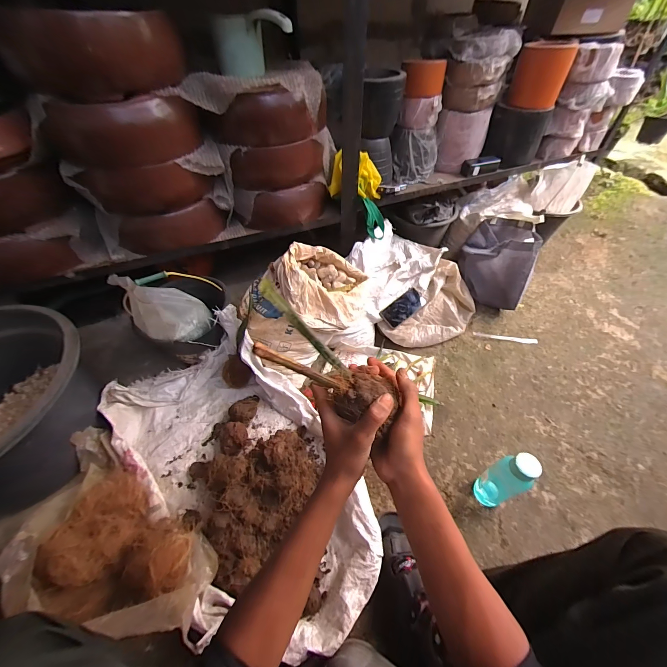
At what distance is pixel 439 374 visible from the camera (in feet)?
3.093

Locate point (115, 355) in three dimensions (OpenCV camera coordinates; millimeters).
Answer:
(-586, 60, 805)

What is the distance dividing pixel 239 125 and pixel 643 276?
1584mm

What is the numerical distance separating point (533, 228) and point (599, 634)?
3.466 ft

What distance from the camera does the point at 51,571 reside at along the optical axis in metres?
0.486

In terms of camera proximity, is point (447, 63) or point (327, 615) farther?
point (447, 63)

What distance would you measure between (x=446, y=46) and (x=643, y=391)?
4.172ft

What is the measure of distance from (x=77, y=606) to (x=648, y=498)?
1190 mm

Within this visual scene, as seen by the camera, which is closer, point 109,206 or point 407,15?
point 109,206

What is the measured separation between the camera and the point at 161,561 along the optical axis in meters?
0.522

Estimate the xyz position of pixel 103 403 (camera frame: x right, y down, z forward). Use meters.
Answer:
(-0.560, 0.171, 0.728)

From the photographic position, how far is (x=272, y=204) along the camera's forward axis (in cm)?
91.6

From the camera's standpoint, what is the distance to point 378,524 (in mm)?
645

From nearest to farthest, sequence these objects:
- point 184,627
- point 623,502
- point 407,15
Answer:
point 184,627, point 623,502, point 407,15

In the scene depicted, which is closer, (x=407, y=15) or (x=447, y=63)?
(x=447, y=63)

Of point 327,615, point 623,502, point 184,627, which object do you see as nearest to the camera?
point 184,627

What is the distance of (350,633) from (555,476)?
584mm

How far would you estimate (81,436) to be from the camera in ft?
2.209

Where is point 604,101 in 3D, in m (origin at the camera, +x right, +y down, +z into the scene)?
(0.968, -0.829, 1.067)

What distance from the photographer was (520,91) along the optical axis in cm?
104.6

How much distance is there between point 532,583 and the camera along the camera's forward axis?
41.4 centimetres

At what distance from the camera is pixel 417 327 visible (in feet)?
3.267
